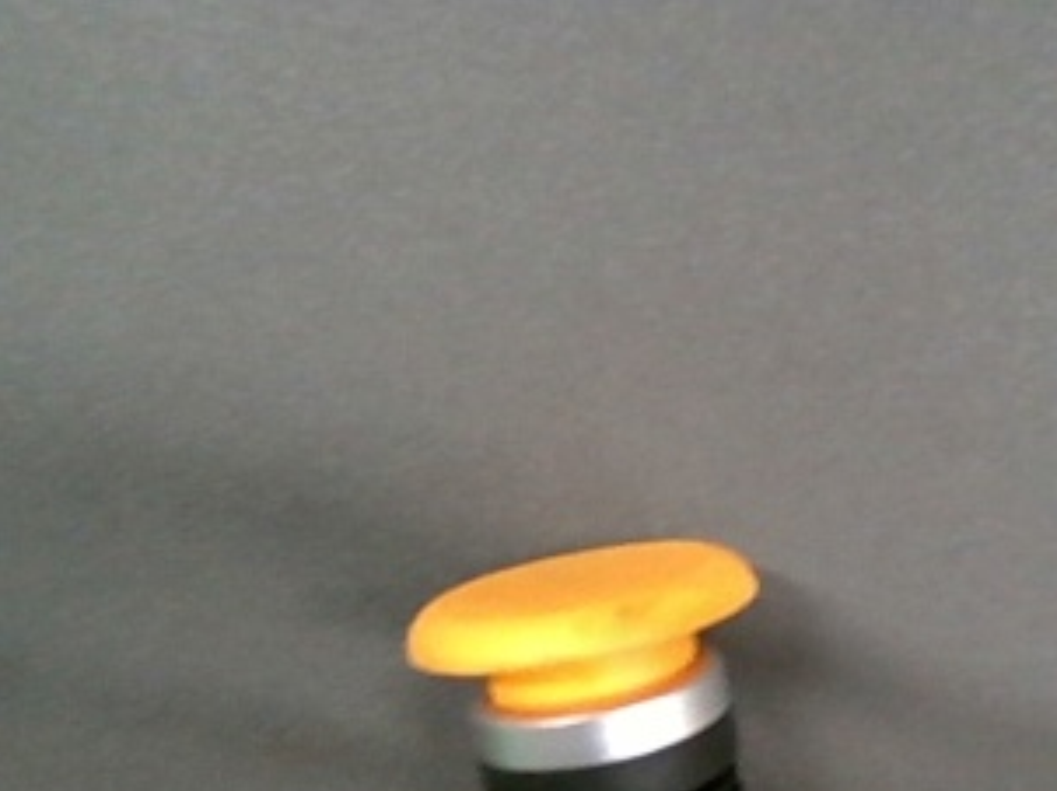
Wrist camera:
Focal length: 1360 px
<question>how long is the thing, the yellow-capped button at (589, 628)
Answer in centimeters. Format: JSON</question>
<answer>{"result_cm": 3.8}</answer>
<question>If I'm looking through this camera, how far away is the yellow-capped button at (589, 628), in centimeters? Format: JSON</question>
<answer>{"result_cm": 14.5}</answer>
